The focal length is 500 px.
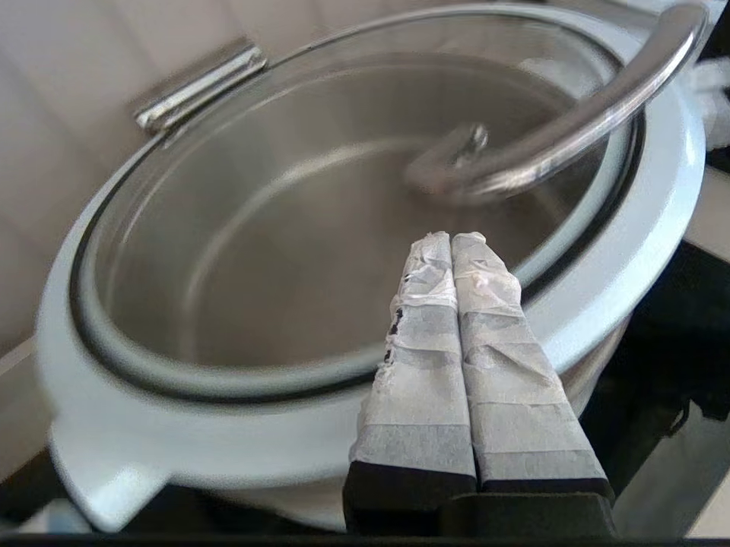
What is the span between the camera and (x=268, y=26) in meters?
0.45

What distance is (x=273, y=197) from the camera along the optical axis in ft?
1.40

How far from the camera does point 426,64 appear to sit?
373 millimetres

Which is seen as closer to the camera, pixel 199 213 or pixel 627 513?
pixel 627 513

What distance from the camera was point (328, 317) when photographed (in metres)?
0.38

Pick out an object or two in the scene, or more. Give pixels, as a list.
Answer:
- steel bar handle (568, 129)

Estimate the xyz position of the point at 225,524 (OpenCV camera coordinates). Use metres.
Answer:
(-0.091, 0.165, 0.331)

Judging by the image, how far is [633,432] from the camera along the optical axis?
305mm

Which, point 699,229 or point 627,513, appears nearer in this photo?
point 627,513

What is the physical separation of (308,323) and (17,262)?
0.24m

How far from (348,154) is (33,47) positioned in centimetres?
22.7

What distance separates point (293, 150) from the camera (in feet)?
1.37

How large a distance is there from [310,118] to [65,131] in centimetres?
18.5

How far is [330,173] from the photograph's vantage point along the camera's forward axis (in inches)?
16.90

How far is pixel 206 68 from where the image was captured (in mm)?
412

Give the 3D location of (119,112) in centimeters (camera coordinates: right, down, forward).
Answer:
(-19.4, -12.8, 41.4)

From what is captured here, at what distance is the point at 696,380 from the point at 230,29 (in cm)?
45.0

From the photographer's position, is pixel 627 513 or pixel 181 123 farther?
pixel 181 123
